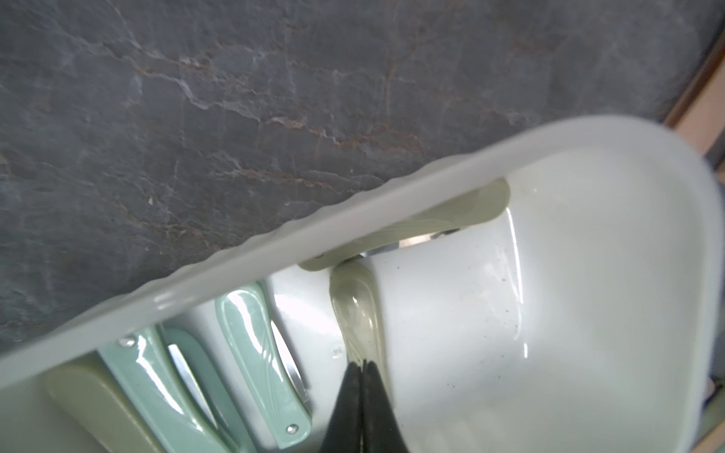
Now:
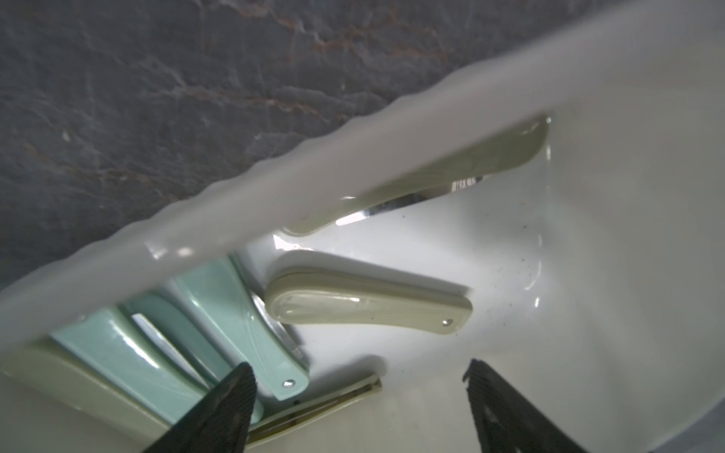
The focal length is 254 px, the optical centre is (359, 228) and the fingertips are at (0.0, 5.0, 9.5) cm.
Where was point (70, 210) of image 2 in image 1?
[136, 255]
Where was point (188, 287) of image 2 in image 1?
[219, 321]
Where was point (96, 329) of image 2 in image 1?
[138, 355]
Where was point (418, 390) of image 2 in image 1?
[418, 444]
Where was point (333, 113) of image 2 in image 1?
[344, 188]
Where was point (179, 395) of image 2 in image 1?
[190, 429]
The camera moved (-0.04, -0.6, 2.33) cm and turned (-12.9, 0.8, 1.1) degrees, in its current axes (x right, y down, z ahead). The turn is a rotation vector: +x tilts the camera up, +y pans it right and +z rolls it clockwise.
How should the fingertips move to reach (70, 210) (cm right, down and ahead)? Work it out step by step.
In image 1: (136, 255)
Lens distortion: small
With the camera's turn undone = (136, 255) rotated by (12.9, -0.8, -1.1) degrees = (130, 202)
Disparity in x = 130 - 70 = 60 px
Pixels from centre = 130 - 359 = -229 px
Depth = (focal length · move right - pixels from centre · move ahead) / disparity = (254 · (-0.04) - (-229) · 2.33) / 60 = (-10.16 - (-533.57)) / 60 = 523.41 / 60 = 8.7 cm
Right of the camera = (x - centre x) · depth / focal length = (70 - 359) · 8.7 / 254 = -9.9 cm
Down from the camera = (y - centre y) · depth / focal length = (210 - 228) · 8.7 / 254 = -0.6 cm
From the fingertips = (right, down, depth) - fingertips = (-9.9, -0.6, 8.7) - (0.0, 5.0, 9.5) = (-9.9, -5.6, -0.8) cm
Between the fingers? no
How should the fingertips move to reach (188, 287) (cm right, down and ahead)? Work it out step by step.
In image 1: (219, 321)
Lens distortion: small
With the camera's turn undone = (219, 321) rotated by (12.9, -0.8, -1.1) degrees = (223, 263)
Disparity in x = 223 - 188 = 35 px
Pixels from centre = 223 - 359 = -136 px
Depth = (focal length · move right - pixels from centre · move ahead) / disparity = (254 · (-0.04) - (-136) · 2.33) / 35 = (-10.16 - (-316.88)) / 35 = 306.72 / 35 = 8.8 cm
Right of the camera = (x - centre x) · depth / focal length = (188 - 359) · 8.8 / 254 = -5.9 cm
Down from the camera = (y - centre y) · depth / focal length = (287 - 228) · 8.8 / 254 = 2.0 cm
From the fingertips = (right, down, depth) - fingertips = (-5.9, 2.0, 8.8) - (0.0, 5.0, 9.5) = (-5.9, -3.0, -0.7) cm
Between the fingers? no
